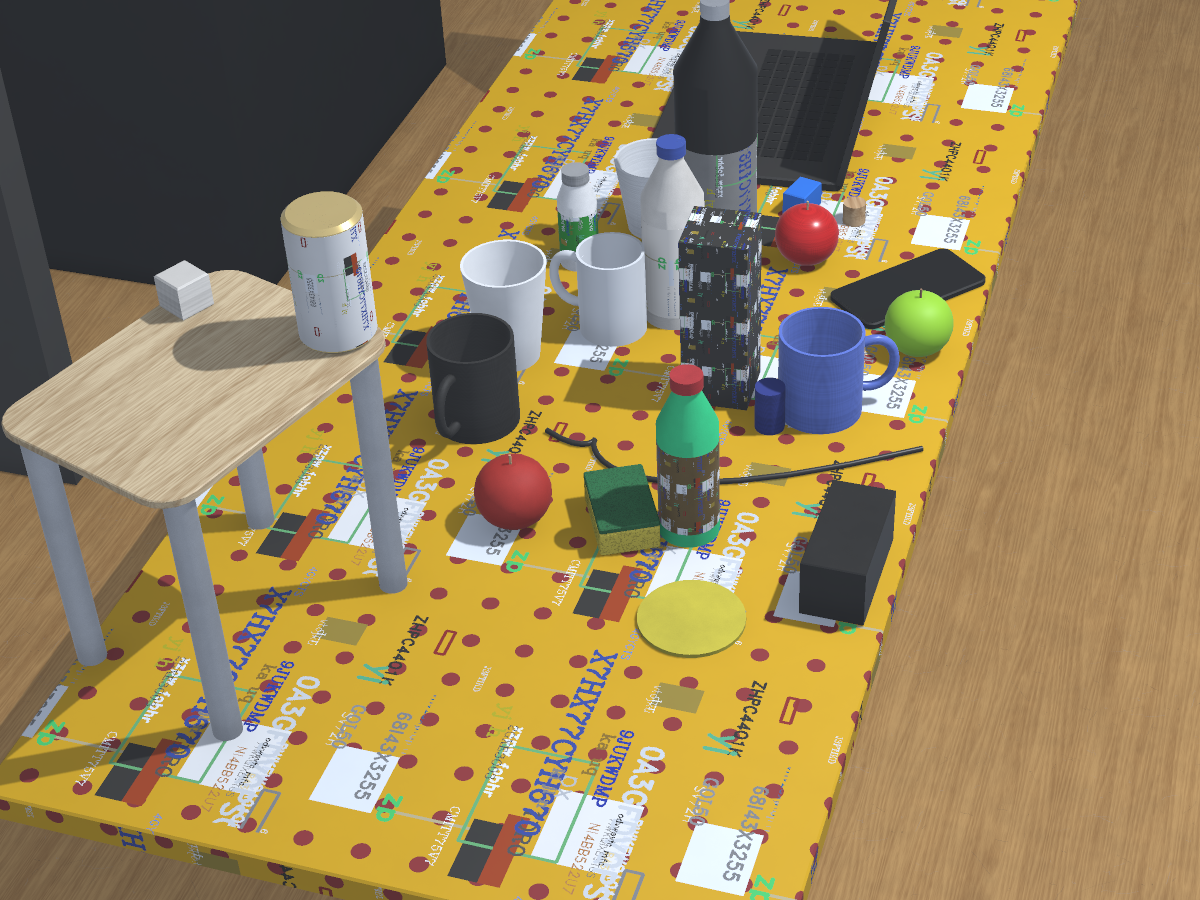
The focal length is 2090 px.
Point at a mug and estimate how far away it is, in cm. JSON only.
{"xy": [827, 368], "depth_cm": 202.0}
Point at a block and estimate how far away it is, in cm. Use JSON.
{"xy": [847, 552], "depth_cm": 183.9}
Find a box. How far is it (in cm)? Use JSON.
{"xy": [722, 302], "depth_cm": 203.0}
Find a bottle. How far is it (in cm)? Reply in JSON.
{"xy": [688, 462], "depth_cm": 188.2}
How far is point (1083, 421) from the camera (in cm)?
323.9
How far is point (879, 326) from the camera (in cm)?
220.5
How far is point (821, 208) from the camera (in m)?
2.281
